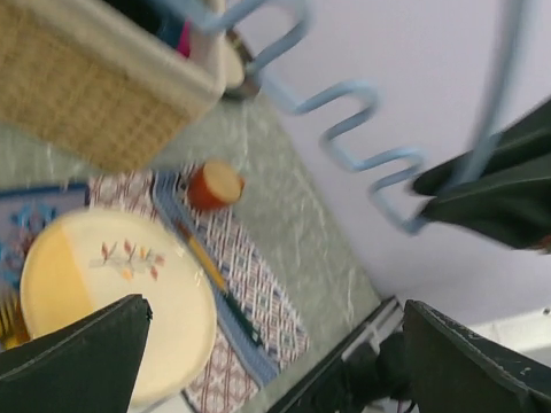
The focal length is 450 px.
If the gripper traveled in a straight line from the camera to each object, which trip would be shorter, the gold fork seen at [8, 320] or the small orange cup seen at [217, 185]? the gold fork
Assuming identical actual sizes, which would cover fewer pixels: the gold fork seen at [8, 320] or the small orange cup seen at [217, 185]? the small orange cup
If the small orange cup seen at [217, 185] and the gold fork seen at [8, 320] got mixed up and traded places, where would the small orange cup seen at [217, 185] sit relative to the gold fork seen at [8, 320] afterward, right or left? left
Rotate this image 180 degrees: would the small orange cup seen at [217, 185] then appear lower than the gold fork seen at [8, 320]? yes
If the small orange cup seen at [217, 185] and the gold fork seen at [8, 320] swapped places, on which side of the small orange cup seen at [217, 185] would the gold fork seen at [8, 320] then be in the image, left or right? right
